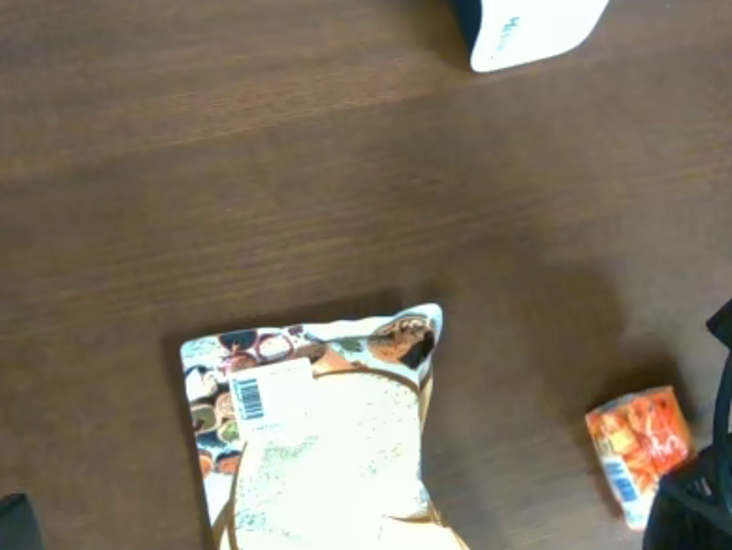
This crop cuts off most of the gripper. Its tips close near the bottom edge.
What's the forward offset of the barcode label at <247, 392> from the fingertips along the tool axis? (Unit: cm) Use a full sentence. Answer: In the gripper's forward direction, the gap from the tips to the barcode label at <247, 392> measures 22.8 cm.
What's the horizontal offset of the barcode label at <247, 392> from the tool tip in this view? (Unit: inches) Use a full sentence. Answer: The lateral move that lines the hand up with the barcode label at <247, 392> is 2.3 in to the left.
